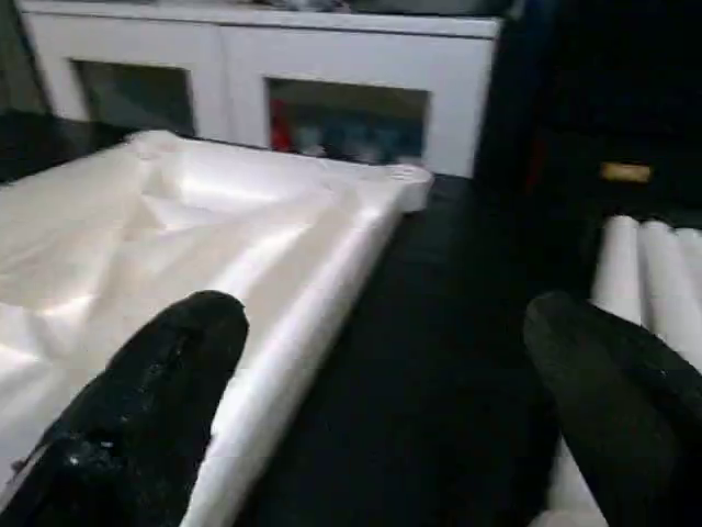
**Question:** please estimate depth for the spot at <645, 404>
**Answer:** Roughly 2.5 inches

**Question:** please estimate depth for the spot at <569, 289>
**Answer:** Roughly 15.6 inches

**Question:** Roughly how far is the spot at <645, 404> from the spot at <569, 289> in the actual scene?
**Answer:** Roughly 14.5 inches

